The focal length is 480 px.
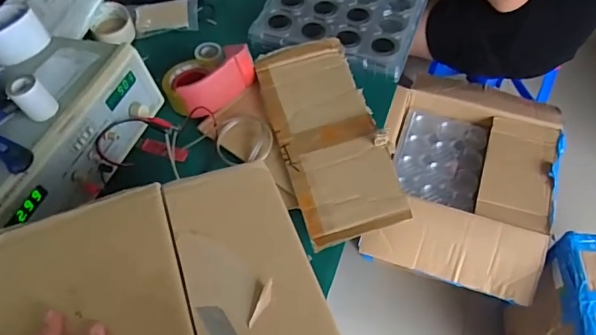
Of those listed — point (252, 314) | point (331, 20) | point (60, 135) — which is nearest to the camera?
point (252, 314)

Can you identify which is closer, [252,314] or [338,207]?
[252,314]

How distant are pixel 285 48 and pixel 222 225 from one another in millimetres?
525

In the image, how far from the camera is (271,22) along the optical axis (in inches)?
37.10

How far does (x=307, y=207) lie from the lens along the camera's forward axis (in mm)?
729

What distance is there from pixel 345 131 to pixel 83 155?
0.394 m

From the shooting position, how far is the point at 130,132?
737 mm

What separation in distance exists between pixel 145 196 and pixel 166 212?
29mm

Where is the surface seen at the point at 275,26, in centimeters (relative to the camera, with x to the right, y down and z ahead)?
(-4.3, -27.2, 94.4)

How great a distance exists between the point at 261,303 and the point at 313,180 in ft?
1.119

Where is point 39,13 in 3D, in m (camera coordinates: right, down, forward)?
(-0.453, -0.270, 0.879)

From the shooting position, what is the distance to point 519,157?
1148 mm

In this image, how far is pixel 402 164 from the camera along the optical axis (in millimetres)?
1209

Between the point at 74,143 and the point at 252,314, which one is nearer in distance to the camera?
the point at 252,314

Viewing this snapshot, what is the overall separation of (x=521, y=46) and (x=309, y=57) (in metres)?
0.598

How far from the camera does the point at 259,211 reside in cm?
48.9

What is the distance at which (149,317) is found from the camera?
422mm

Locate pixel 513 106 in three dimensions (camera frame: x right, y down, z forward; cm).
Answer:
(56.1, -15.9, 123.4)

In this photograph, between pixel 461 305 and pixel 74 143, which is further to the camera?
pixel 461 305

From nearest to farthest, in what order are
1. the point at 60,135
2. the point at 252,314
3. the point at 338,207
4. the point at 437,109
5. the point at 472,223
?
the point at 252,314 < the point at 60,135 < the point at 338,207 < the point at 472,223 < the point at 437,109

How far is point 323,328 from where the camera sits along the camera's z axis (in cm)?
42.7

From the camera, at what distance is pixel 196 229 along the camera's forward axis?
0.467 m
